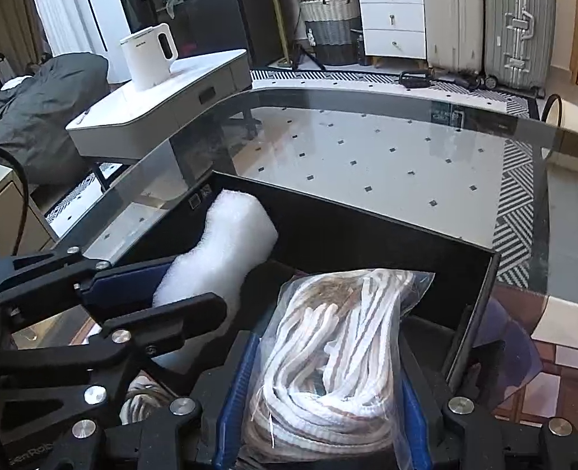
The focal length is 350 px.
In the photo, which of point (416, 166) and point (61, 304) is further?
point (416, 166)

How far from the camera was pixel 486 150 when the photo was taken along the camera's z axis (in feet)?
1.074

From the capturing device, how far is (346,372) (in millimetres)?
92

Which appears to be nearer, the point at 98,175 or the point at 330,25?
the point at 98,175

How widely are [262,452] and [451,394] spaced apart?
5.7cm

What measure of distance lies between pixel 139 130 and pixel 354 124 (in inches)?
30.16

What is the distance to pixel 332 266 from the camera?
196 millimetres

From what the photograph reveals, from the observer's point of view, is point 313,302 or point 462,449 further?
point 313,302

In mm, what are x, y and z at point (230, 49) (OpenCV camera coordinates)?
(-414, -1242, 2046)

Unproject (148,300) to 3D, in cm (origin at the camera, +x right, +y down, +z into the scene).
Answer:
(-7.0, 3.1, 15.8)

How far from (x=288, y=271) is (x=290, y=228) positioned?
0.037 metres

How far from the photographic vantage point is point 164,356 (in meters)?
0.158

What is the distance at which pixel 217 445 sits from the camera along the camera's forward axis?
6.5 cm

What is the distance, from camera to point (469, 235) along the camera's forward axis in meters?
0.242

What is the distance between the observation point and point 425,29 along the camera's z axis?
1413mm

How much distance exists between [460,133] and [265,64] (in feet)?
6.791

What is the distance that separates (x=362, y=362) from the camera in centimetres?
9.3

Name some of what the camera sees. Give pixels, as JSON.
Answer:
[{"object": "glass bench", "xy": [389, 149]}]
